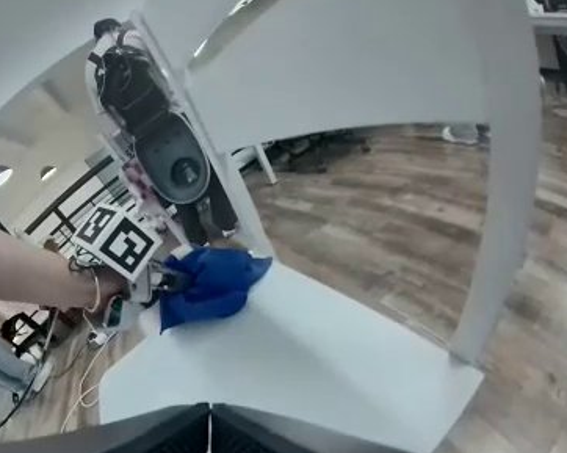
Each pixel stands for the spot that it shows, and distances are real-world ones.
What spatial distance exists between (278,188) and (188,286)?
1.639m

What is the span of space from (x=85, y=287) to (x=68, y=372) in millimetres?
1546

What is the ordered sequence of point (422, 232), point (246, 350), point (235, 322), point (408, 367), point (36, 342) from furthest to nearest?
1. point (36, 342)
2. point (422, 232)
3. point (235, 322)
4. point (246, 350)
5. point (408, 367)

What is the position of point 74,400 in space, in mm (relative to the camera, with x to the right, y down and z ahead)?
(-1089, 900, 703)

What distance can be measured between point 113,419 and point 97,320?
0.158 m

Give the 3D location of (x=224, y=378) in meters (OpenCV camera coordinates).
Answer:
(-0.062, 0.179, 0.235)

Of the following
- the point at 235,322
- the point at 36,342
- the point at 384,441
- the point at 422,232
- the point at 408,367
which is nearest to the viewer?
the point at 384,441

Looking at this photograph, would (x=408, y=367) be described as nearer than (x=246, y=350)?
Yes

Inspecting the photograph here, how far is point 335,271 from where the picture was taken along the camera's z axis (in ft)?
3.123

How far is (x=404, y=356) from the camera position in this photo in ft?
0.665

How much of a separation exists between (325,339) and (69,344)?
2061 millimetres

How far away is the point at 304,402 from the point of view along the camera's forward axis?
0.191m

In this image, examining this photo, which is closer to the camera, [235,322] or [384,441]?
[384,441]

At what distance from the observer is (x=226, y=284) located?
34.8cm

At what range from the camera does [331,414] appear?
0.575 ft

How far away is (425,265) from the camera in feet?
2.712

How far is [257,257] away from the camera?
0.417 metres

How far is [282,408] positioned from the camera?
19.0cm

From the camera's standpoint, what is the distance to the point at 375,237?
1.045m

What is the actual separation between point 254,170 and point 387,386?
8.602 feet

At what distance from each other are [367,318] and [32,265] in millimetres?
392

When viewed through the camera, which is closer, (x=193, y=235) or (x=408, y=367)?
(x=408, y=367)

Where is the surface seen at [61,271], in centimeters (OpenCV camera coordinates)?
(-26.4, 4.1, 20.2)
